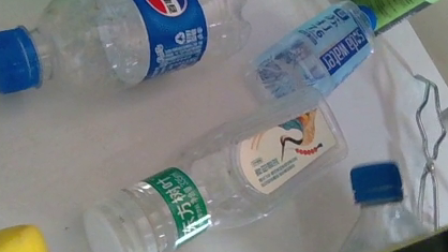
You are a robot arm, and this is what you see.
Would the gripper have to move left or right to meet the blue-labelled bottle at column 98, row 39? left
find the forward offset of the blue-labelled bottle at column 98, row 39 from the fingertips along the gripper's pointing direction
Spell it out. thirteen centimetres
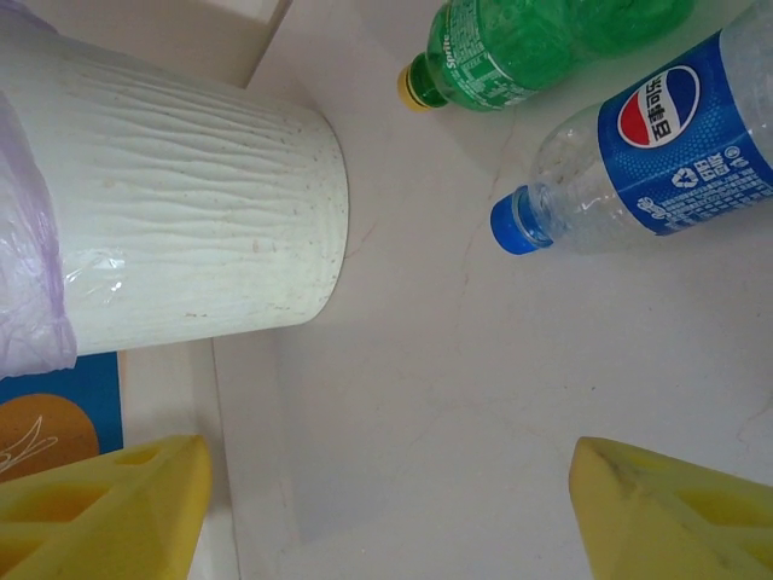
Would the gripper have to move left or right to meet the blue-capped bottle at column 658, row 160? right
find the forward offset of the blue-capped bottle at column 658, row 160 from the fingertips along the gripper's pointing direction
Spell it out. nine centimetres
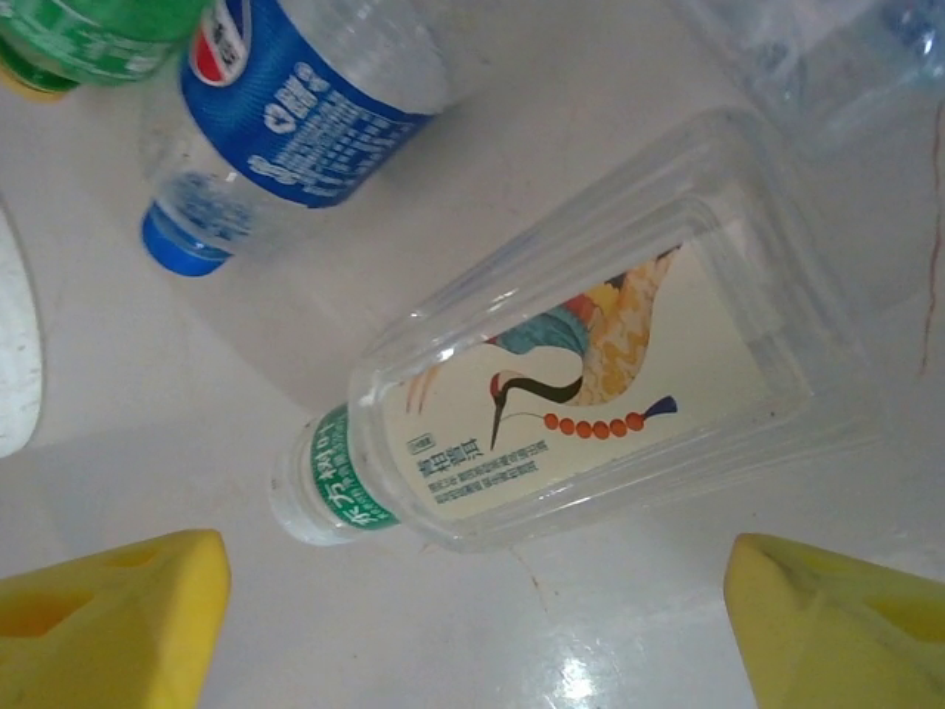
Would the gripper have to move left or right to meet the green bottle at column 61, row 45? left
find the forward offset of the green label at column 340, row 486 from the fingertips along the gripper's pointing direction
Spell it out. five centimetres
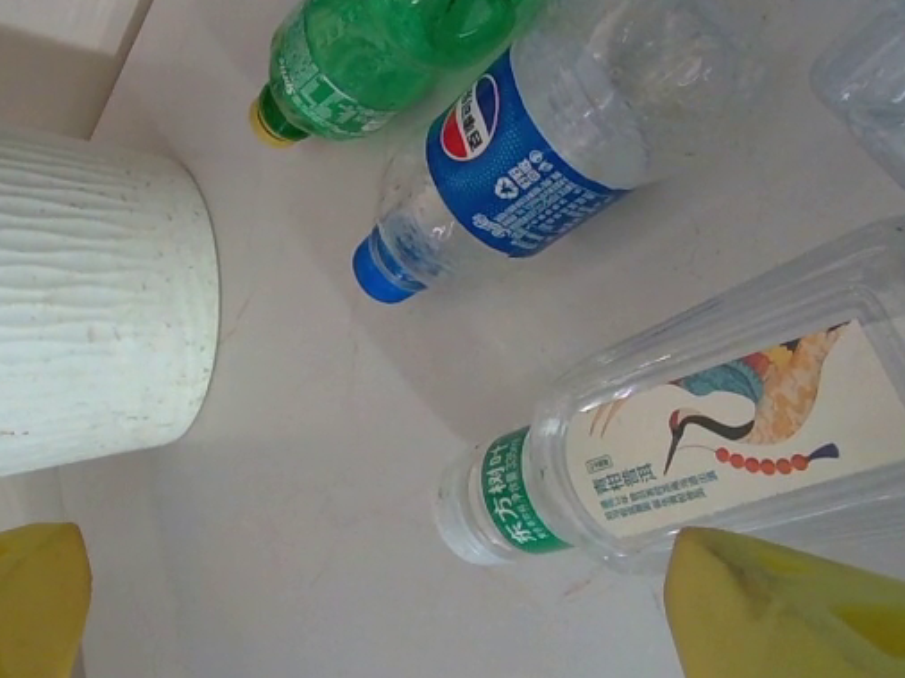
Would the gripper have to move left or right to meet the green bottle at column 426, row 0? right
find the forward offset of the green bottle at column 426, row 0 from the fingertips along the gripper's pointing direction
Spell it out. eighteen centimetres
